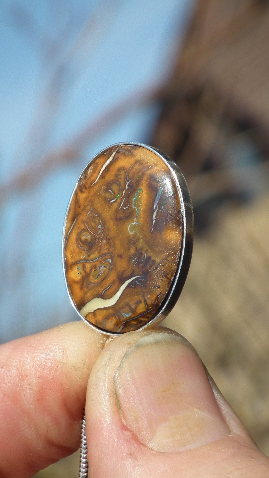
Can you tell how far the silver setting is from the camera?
75 millimeters
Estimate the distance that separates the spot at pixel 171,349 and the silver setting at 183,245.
15 millimeters
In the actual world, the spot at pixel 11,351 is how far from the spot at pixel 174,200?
40 millimeters
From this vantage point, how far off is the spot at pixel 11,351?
93 millimeters
